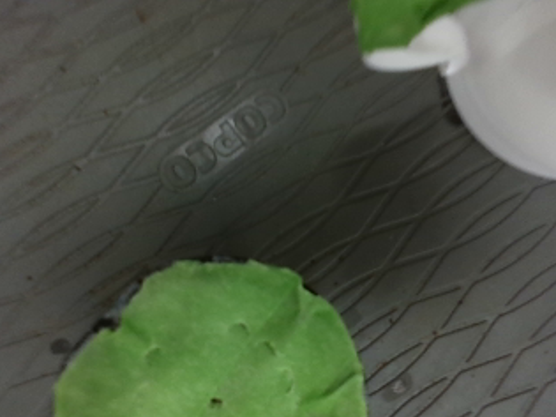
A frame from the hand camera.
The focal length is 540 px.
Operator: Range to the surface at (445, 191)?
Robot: 5.4 inches
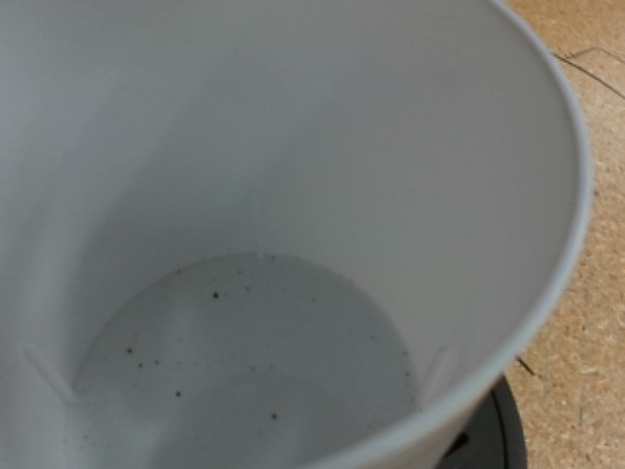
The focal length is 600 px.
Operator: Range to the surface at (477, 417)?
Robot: 5.6 inches
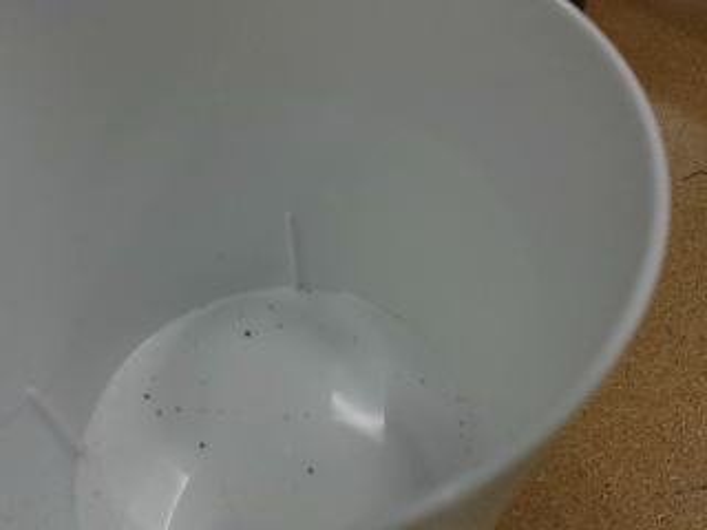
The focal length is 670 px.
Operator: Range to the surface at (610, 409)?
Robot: 13.8 inches
